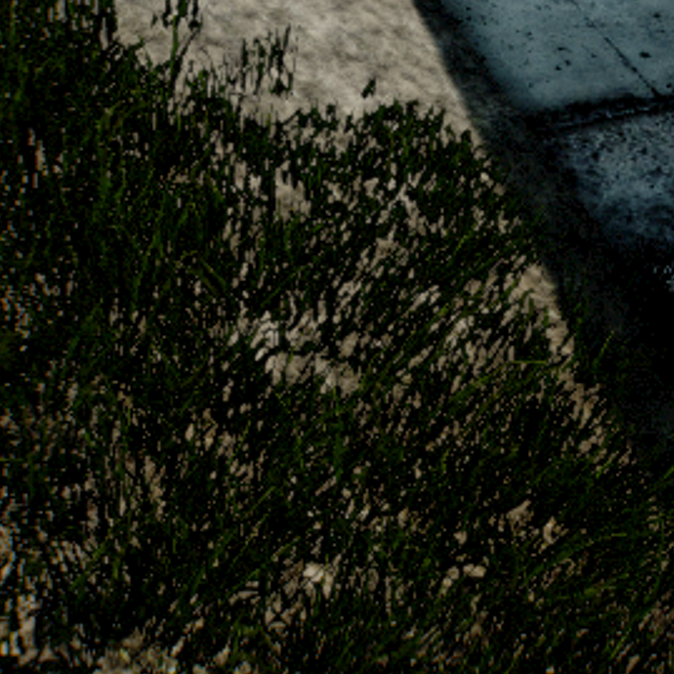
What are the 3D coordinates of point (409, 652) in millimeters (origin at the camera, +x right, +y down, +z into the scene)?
(259, 971, 2706)

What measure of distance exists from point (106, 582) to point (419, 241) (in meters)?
2.12

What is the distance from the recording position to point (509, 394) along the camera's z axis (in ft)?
11.3

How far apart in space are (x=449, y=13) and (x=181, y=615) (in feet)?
18.3

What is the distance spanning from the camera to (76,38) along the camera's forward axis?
14.3 feet

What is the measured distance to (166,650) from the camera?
9.32ft

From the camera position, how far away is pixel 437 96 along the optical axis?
18.5 feet

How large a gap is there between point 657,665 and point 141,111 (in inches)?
136

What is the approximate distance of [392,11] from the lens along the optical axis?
6425 mm

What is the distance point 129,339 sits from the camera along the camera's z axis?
3.16m

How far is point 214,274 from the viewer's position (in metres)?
3.35

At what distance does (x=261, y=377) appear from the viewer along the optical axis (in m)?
3.46

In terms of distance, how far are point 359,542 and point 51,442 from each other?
3.87 ft

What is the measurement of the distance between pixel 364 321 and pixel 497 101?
9.86 feet

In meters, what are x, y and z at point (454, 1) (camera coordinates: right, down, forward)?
(1.07, -3.05, 6.82)

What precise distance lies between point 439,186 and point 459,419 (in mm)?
1758

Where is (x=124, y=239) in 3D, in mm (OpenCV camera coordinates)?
(-912, -467, 3761)

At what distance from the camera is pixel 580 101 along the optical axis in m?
5.84
